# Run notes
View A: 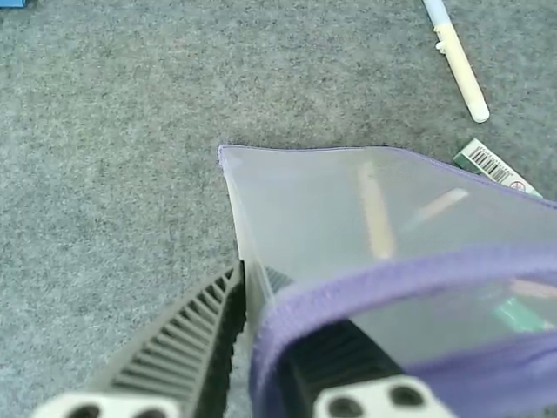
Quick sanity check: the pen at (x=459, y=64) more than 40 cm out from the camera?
No
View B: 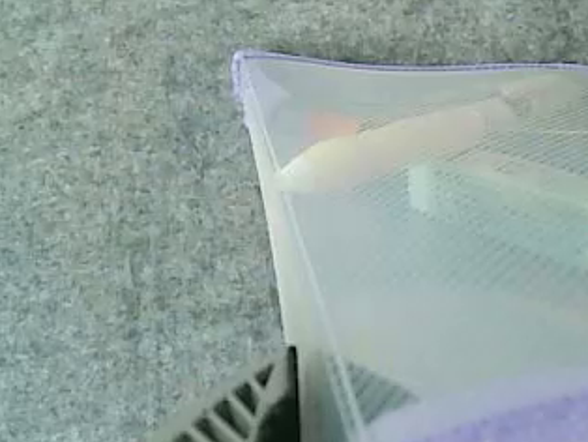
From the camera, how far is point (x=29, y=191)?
About 29.6 cm
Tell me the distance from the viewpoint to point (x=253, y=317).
About 27.7 cm
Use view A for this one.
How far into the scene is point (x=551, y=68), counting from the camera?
About 29.7 cm
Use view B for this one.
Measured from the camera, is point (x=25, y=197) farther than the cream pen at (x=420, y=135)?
Yes
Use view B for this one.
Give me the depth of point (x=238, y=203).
About 28.5 cm
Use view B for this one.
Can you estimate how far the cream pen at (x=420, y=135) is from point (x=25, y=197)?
About 14.0 cm
